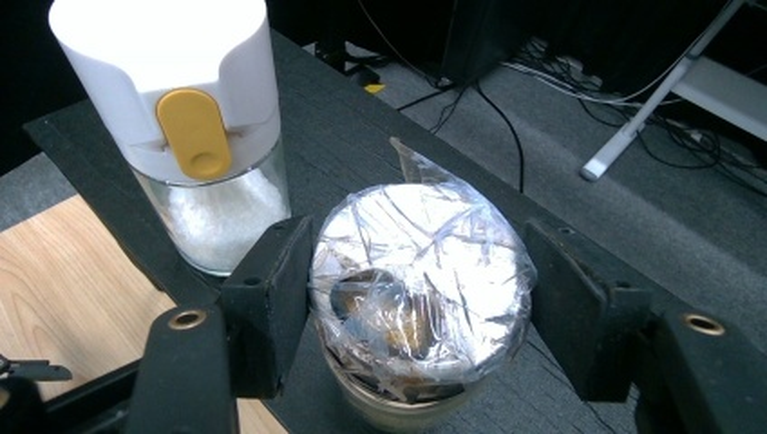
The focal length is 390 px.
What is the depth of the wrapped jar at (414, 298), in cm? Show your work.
Real size: about 4.8 cm
Edges: (324, 225), (499, 368)
Apparent size = sqrt((499 - 324)^2 + (368 - 225)^2) = 226 px
Depth = focal length * real size / apparent size = 390 * 4.8 / 226 = 8.3 cm
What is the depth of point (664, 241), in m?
1.366
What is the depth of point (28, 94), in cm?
96.7
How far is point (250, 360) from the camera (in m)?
0.072
